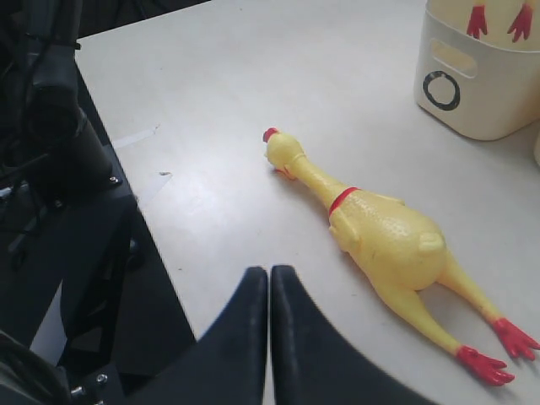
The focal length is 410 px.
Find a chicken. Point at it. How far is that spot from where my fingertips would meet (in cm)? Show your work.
Where the fingertips would meet: at (266, 295), depth ≈ 12.0 cm
Chicken: at (398, 246), depth ≈ 39.3 cm
Ahead = object depth - fingertip depth = 39.3 - 12.0 = 27.3 cm
Right of the fingertips ≈ 12.3 cm
Down from the fingertips ≈ 2.6 cm
Straight-line distance = √(ahead² + right² + down²) = √(27.3² + 12.3² + 2.6²) = 30.1 cm
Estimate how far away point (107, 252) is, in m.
0.511
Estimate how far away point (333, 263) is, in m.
0.463
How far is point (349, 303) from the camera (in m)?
0.430
